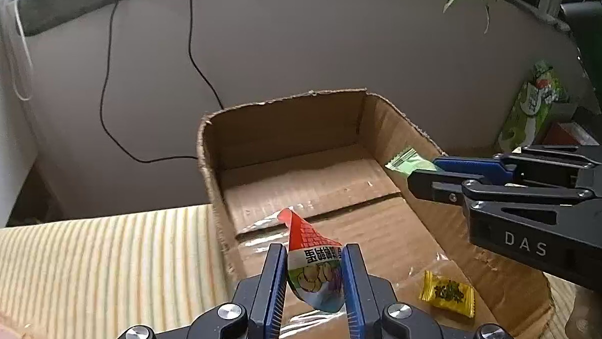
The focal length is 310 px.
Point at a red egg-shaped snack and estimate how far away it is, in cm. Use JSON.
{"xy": [310, 267], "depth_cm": 10.5}
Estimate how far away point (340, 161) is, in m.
0.300
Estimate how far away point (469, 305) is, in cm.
18.6
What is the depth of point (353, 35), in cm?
49.9
